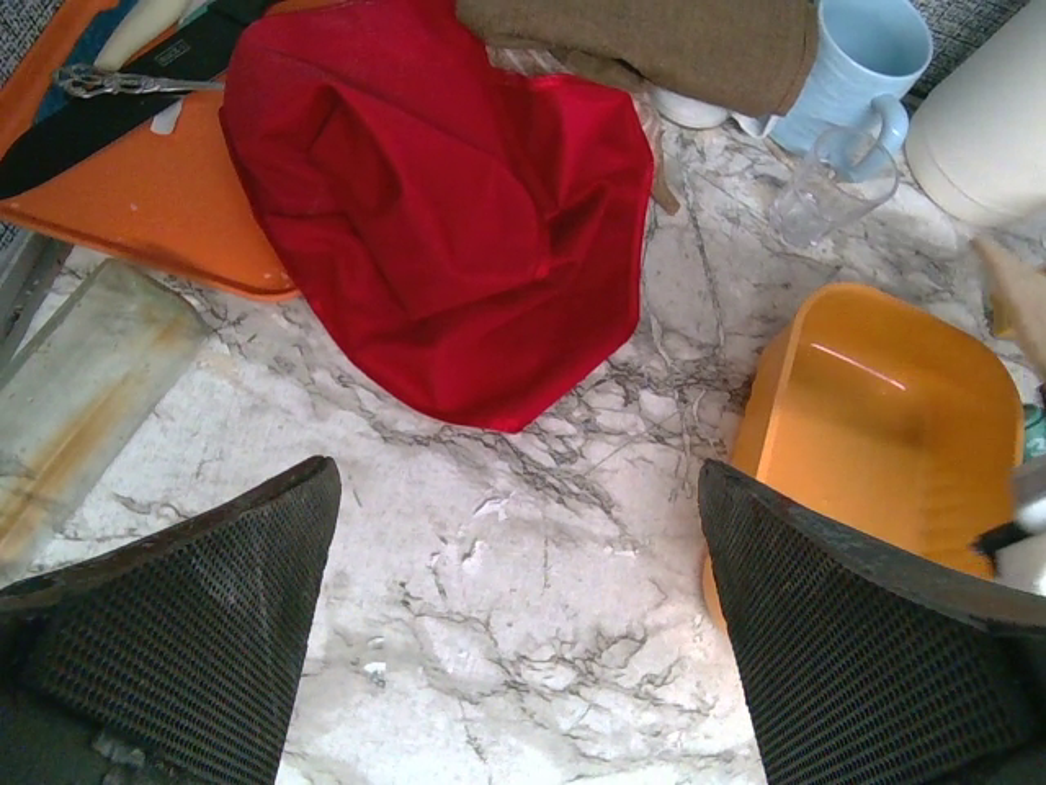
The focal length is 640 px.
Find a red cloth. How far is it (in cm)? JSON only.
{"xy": [448, 203], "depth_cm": 35.8}
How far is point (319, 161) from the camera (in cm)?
37.1
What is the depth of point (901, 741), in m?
0.070
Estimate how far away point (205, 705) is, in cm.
9.2
